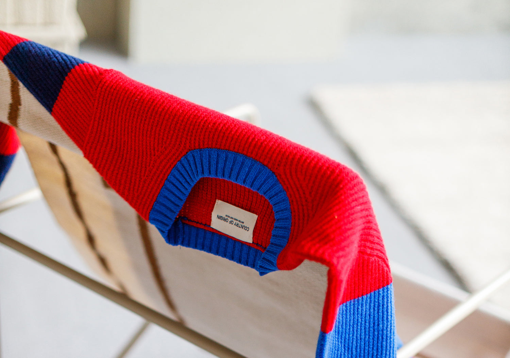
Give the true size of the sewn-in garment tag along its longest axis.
5.7 cm
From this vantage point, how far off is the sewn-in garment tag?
88.0 cm
